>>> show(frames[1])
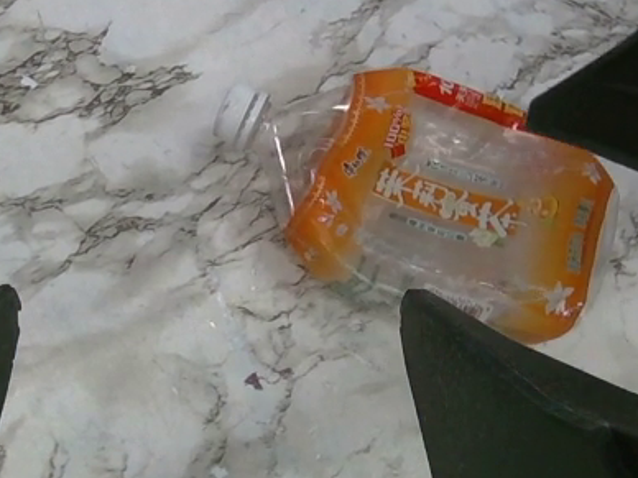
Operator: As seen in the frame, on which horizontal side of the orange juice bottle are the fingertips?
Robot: left
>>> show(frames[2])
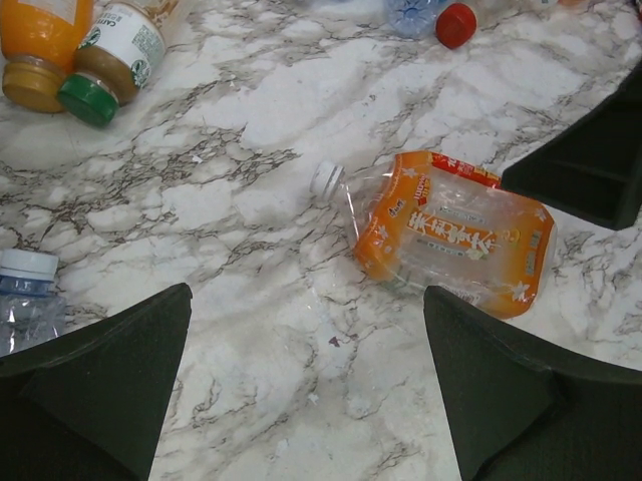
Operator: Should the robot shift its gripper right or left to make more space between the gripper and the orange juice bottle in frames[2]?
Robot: left
